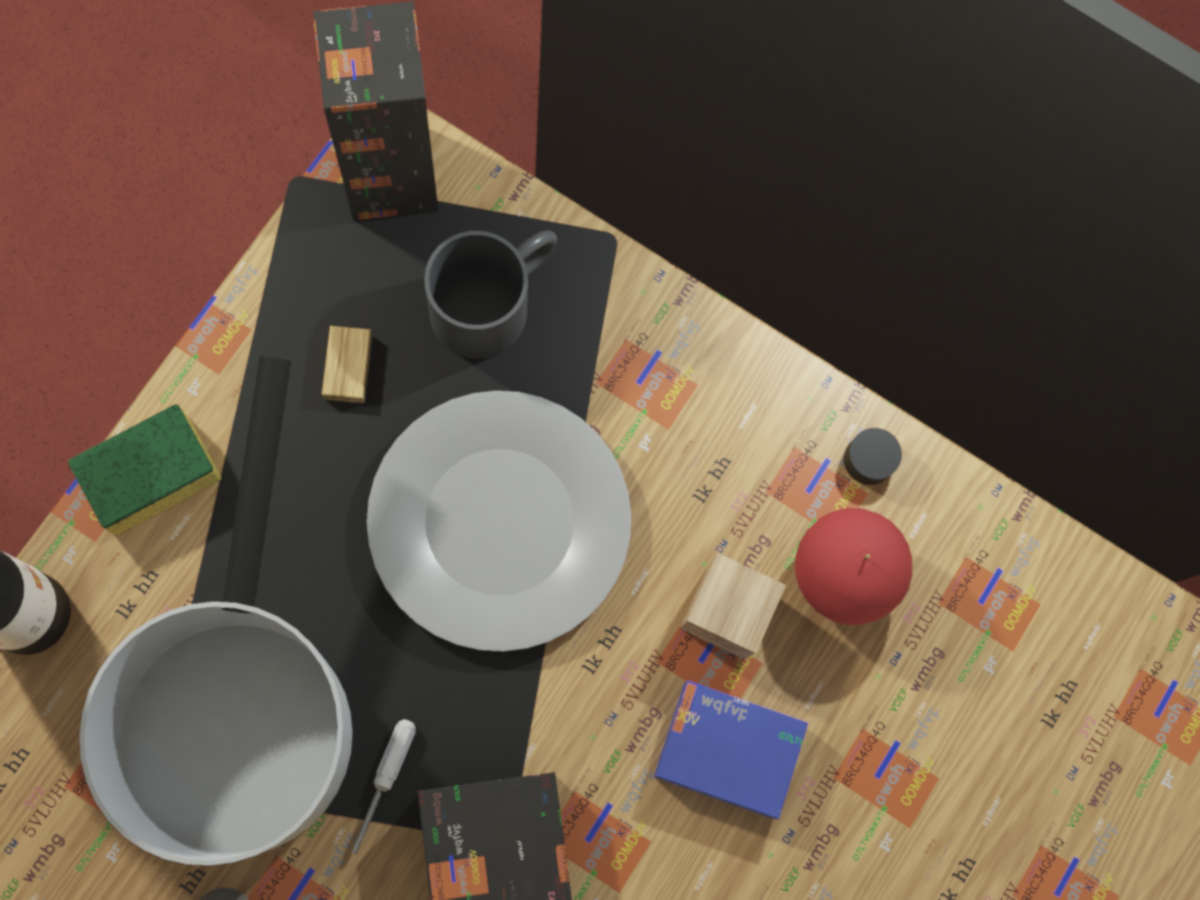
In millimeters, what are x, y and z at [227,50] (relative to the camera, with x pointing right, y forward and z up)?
(-514, 2245, 552)

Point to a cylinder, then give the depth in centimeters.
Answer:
[872, 456], 120.3 centimeters

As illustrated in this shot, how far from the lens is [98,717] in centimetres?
108.9

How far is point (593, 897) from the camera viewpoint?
114.7 cm

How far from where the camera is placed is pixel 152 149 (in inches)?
86.93

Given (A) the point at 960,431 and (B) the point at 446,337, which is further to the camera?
(A) the point at 960,431

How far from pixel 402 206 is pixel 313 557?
0.273 m

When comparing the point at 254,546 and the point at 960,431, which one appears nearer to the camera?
the point at 254,546

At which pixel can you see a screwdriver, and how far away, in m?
(388,770), 1.145 m

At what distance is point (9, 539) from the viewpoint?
2084 millimetres

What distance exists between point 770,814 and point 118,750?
1.506ft

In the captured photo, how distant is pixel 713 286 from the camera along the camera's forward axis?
6.668 feet

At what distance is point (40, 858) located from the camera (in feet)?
3.716

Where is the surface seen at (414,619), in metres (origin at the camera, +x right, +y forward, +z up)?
(-0.133, 1.166, -0.122)

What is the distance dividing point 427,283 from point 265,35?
1235 millimetres

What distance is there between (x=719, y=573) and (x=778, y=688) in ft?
0.345

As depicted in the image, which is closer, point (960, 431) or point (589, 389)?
point (589, 389)

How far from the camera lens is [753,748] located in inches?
45.26

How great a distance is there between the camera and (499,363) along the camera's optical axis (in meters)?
1.227
